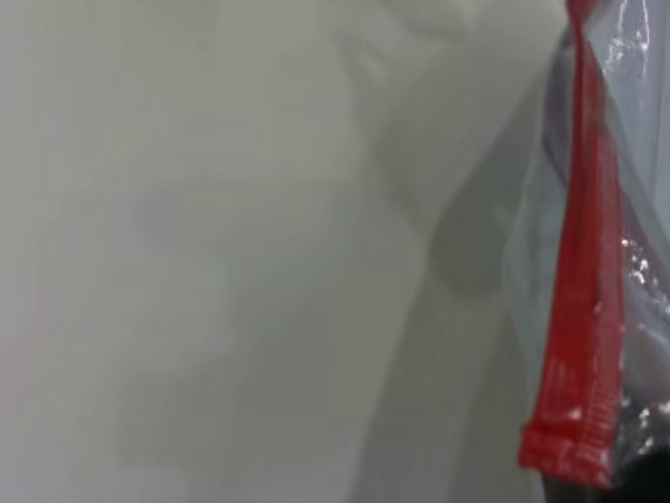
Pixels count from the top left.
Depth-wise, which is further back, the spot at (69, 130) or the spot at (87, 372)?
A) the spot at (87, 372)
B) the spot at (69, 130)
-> B)
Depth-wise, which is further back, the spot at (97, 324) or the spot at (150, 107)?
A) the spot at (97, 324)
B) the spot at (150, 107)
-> B)
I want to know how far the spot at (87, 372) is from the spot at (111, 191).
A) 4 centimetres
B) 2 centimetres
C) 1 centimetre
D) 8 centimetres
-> D)
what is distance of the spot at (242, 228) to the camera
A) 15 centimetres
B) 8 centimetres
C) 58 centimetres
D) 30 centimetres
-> D)
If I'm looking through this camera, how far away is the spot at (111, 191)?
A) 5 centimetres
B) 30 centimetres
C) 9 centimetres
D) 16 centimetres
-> B)
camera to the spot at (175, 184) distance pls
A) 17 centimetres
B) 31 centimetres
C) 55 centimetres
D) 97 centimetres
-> B)
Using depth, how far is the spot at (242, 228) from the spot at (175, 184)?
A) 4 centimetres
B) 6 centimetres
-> A)
